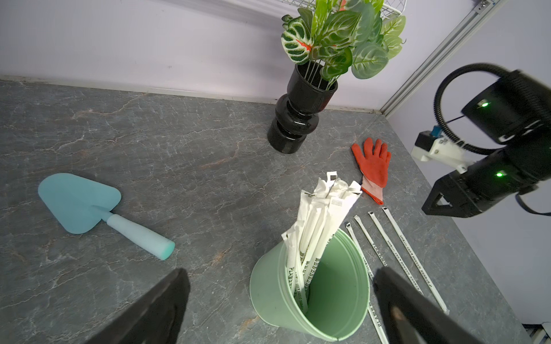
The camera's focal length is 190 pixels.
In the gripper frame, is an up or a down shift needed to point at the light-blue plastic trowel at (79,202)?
down
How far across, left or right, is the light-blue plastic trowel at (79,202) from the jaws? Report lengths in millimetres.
left 294 mm
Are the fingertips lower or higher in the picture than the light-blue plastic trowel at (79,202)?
lower
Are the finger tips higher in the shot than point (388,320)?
yes
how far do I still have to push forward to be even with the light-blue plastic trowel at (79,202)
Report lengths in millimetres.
approximately 173 mm
